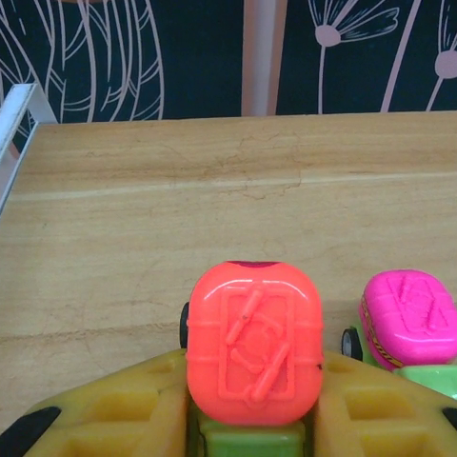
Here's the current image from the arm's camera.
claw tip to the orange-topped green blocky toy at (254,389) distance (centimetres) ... 3.0
